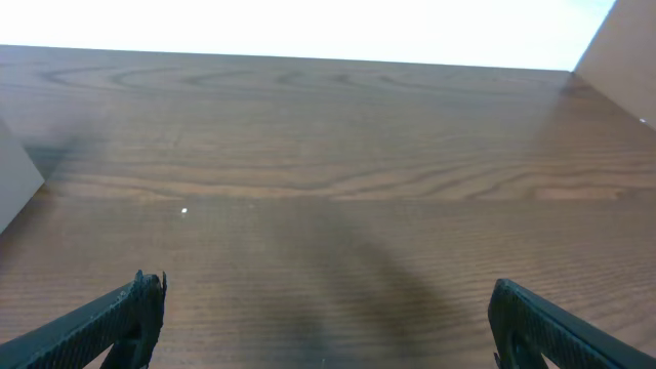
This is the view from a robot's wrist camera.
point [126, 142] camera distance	369 mm
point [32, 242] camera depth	266 mm
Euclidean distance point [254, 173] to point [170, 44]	364 mm
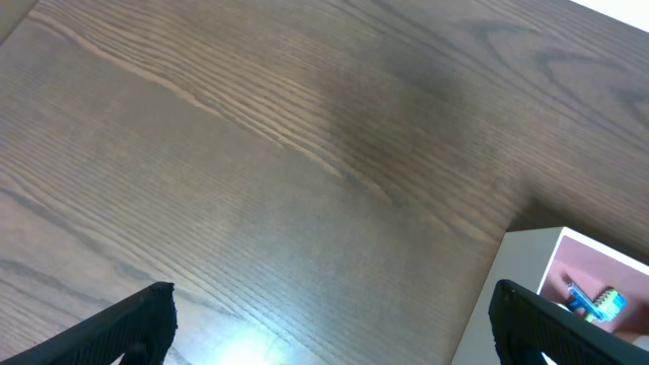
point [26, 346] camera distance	334 mm
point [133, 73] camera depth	396 mm
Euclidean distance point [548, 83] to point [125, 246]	528 mm
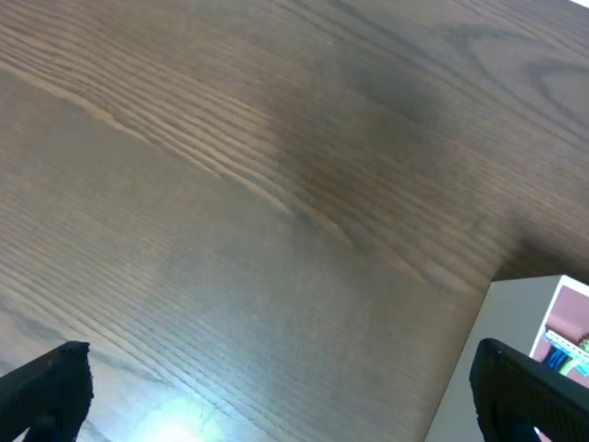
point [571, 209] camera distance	392 mm
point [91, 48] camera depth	395 mm
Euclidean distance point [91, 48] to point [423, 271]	396 mm
